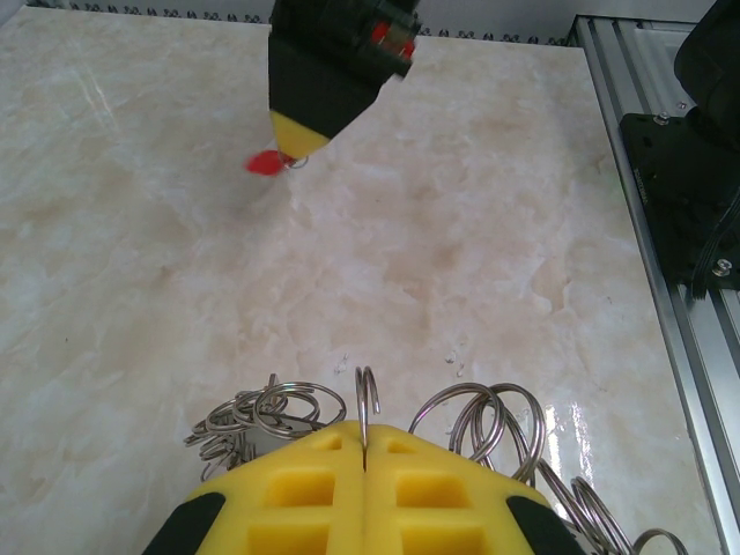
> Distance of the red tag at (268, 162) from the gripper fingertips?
The red tag at (268, 162) is 14.1in away.
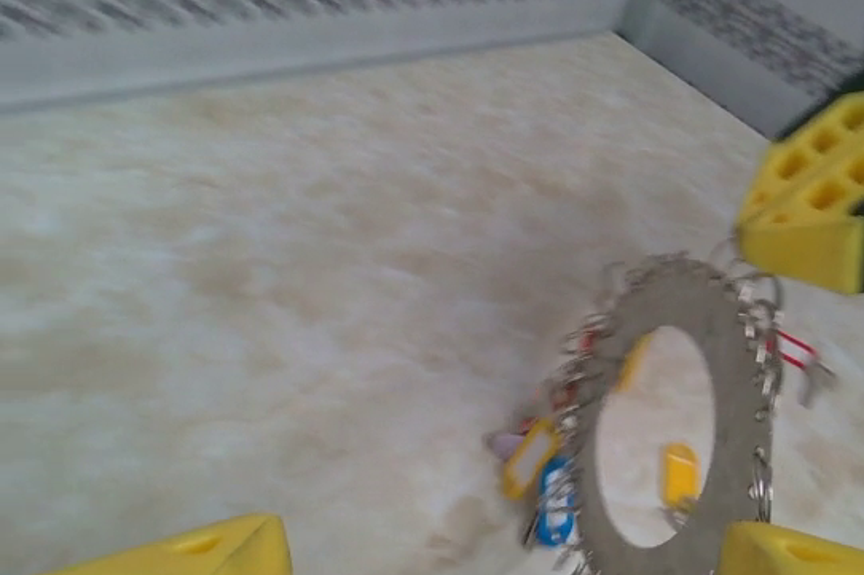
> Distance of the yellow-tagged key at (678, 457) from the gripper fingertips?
The yellow-tagged key at (678, 457) is 12.4in away.
